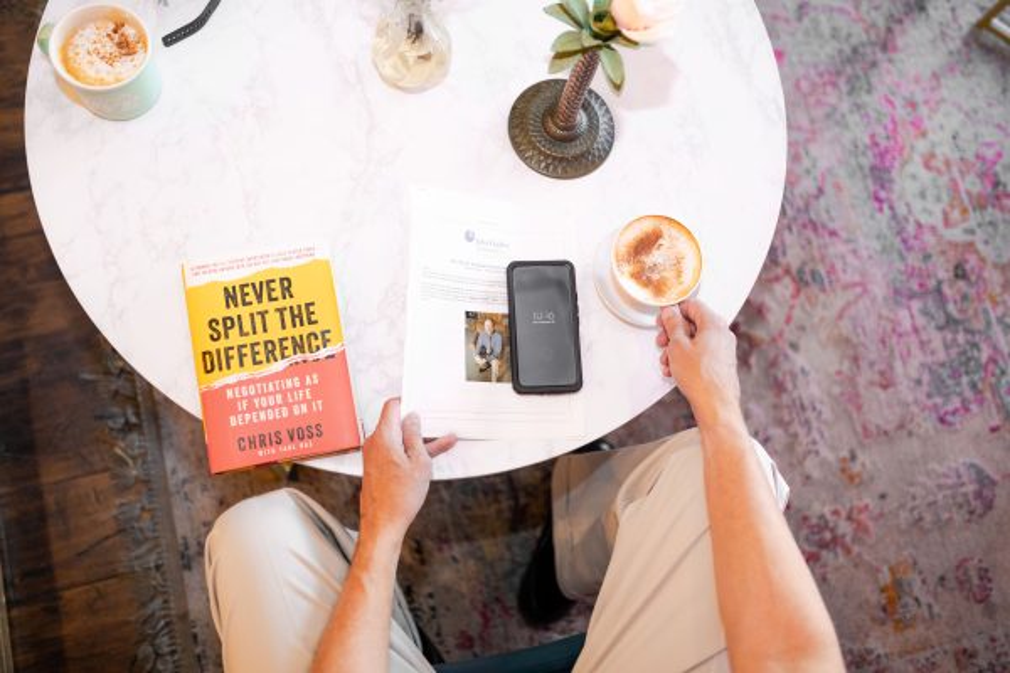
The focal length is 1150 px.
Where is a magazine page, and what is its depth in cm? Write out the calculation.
Position in the image: (473, 320)
Endpoints: (458, 194), (489, 438)
Size in the image = sqrt((489 - 458)^2 + (438 - 194)^2) = 246 px
Real size: about 27.8 cm
Distance = focal length * real size / size in the image = 1150 * 27.8 / 246 = 130.0 cm
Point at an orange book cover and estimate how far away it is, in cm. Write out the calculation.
Position in the image: (270, 359)
Endpoints: (253, 254), (287, 460)
Size in the image = sqrt((287 - 253)^2 + (460 - 254)^2) = 209 px
Real size: about 22.8 cm
Distance = focal length * real size / size in the image = 1150 * 22.8 / 209 = 125.5 cm
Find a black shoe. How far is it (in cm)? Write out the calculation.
Position in the image: (542, 584)
Endpoints: (541, 625), (547, 519)
Size in the image = sqrt((547 - 541)^2 + (625 - 519)^2) = 106 px
Real size: about 16.0 cm
Distance = focal length * real size / size in the image = 1150 * 16.0 / 106 = 173.6 cm
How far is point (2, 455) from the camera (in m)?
1.77
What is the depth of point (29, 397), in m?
1.80
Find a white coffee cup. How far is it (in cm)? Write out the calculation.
Position in the image: (657, 251)
Endpoints: (620, 229), (692, 291)
Size in the image = sqrt((692 - 620)^2 + (291 - 229)^2) = 95 px
Real size: about 10.8 cm
Distance = focal length * real size / size in the image = 1150 * 10.8 / 95 = 130.7 cm
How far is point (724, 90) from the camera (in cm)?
140.5
